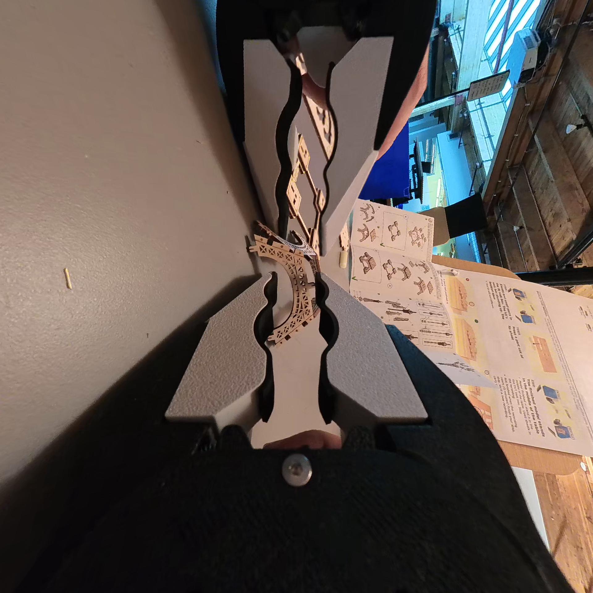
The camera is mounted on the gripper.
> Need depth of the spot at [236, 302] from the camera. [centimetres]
10.5 centimetres
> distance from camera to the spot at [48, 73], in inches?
2.6 inches
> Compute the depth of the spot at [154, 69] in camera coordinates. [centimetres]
9.5 centimetres
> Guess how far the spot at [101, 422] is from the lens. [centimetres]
7.1 centimetres
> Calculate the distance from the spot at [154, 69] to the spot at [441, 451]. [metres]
0.155 metres
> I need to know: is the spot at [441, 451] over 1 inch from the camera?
yes
